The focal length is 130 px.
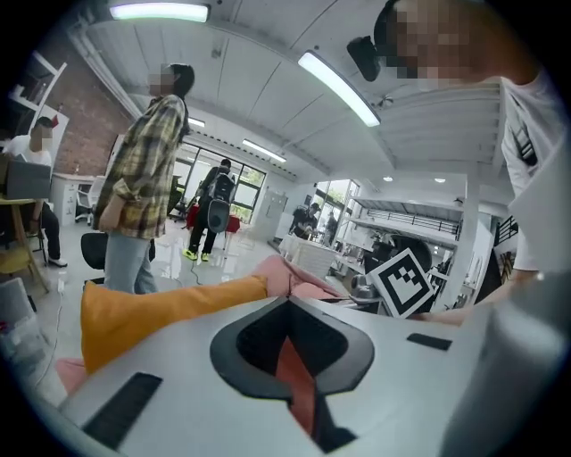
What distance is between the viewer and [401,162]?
208.5 cm

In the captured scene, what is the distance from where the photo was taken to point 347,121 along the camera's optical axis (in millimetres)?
1796

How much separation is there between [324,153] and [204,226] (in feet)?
10.336

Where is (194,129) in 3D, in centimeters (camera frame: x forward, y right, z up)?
(329.3, -296.4, 322.8)

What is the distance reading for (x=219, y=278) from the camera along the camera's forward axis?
172.2cm

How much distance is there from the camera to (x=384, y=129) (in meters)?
1.608

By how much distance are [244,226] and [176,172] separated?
3.200 m

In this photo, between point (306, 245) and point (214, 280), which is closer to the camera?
point (214, 280)

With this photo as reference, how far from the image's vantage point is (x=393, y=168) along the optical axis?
2.185 metres

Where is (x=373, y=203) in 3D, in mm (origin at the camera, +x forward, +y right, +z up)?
(2256, 1653, 491)

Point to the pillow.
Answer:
(153, 308)

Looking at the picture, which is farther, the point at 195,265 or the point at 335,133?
the point at 335,133

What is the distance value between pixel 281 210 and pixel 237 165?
2400 millimetres

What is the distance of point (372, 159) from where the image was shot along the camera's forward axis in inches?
96.86

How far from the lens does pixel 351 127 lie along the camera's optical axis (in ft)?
6.188

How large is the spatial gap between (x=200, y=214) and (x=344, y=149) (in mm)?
3110

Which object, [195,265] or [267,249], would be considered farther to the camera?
[267,249]

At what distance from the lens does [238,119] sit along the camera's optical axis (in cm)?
240.8
